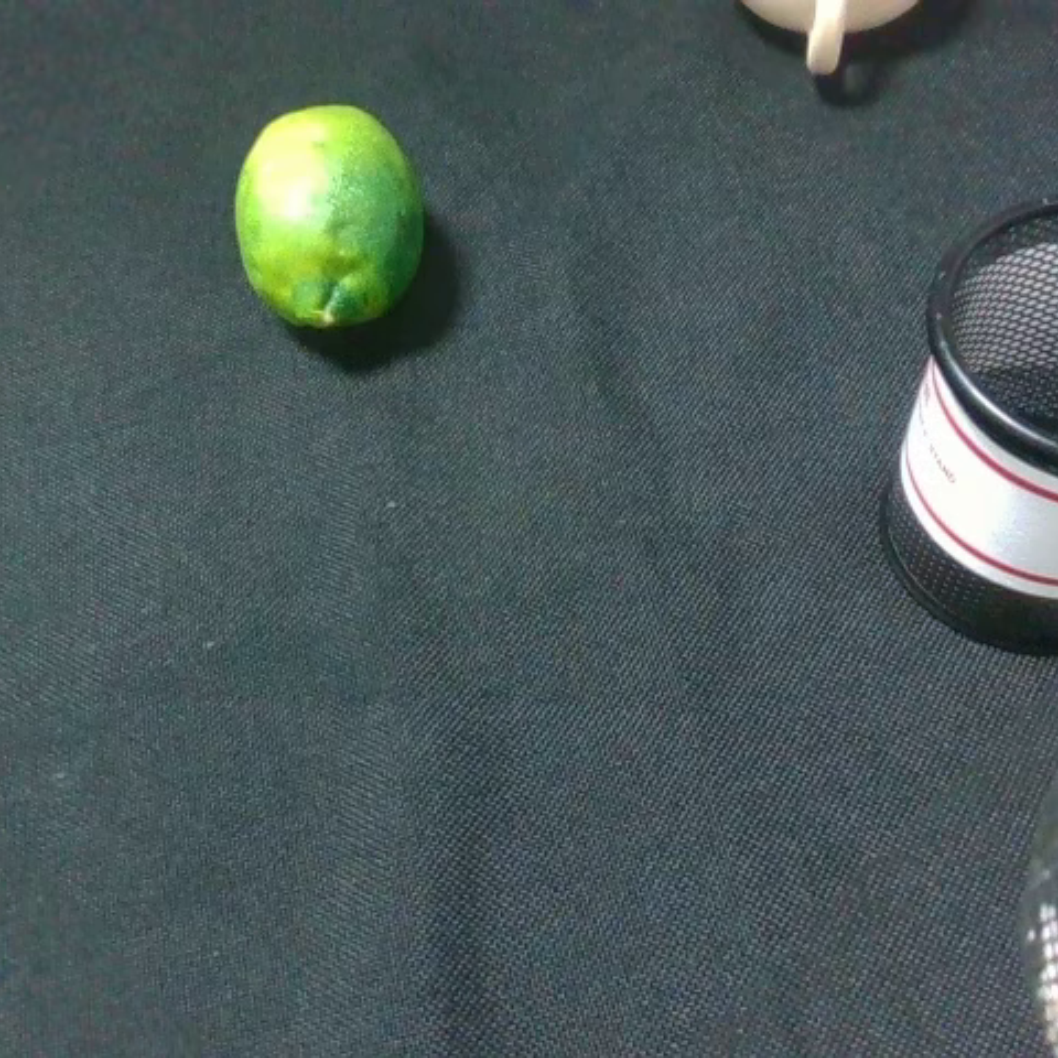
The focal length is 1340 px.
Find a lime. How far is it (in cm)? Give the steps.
Location: (331, 214)
Endpoints: (329, 106), (329, 327)
Apparent span = 327 - 106 = 221 px
Physical span ≈ 7.5 cm
Distance = focal length · physical span / apparent span = 1340 · 7.5 / 221 = 45.5 cm
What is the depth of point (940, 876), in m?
0.35
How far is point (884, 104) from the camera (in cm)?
50.7
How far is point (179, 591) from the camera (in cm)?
41.8
